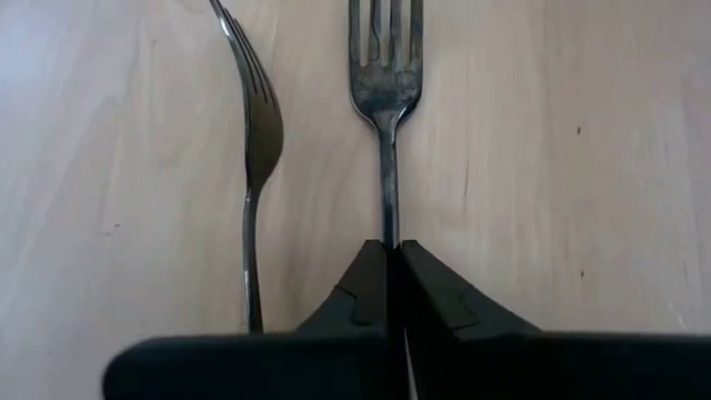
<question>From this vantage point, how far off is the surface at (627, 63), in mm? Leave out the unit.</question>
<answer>116</answer>
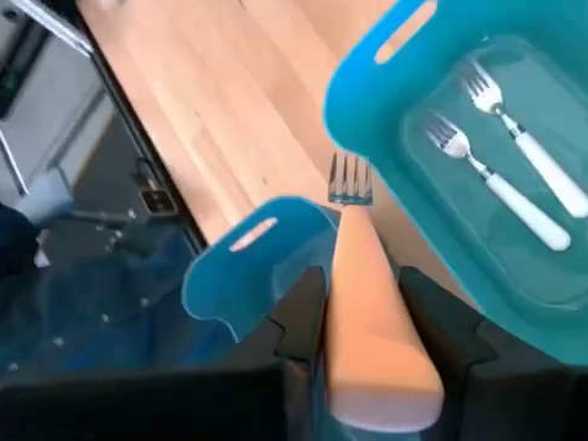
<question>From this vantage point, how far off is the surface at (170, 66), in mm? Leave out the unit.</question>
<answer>597</answer>
